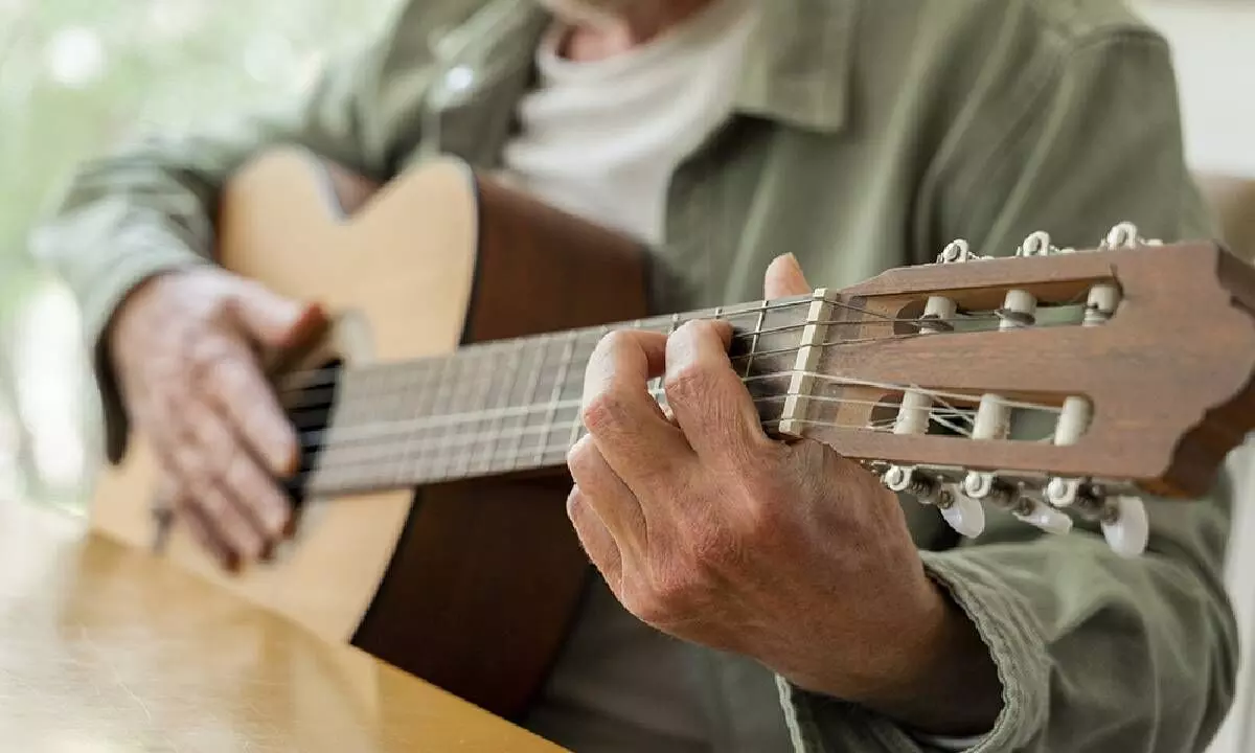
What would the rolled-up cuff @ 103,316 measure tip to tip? about 144 mm
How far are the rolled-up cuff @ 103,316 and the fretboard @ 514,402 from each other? about 430 mm
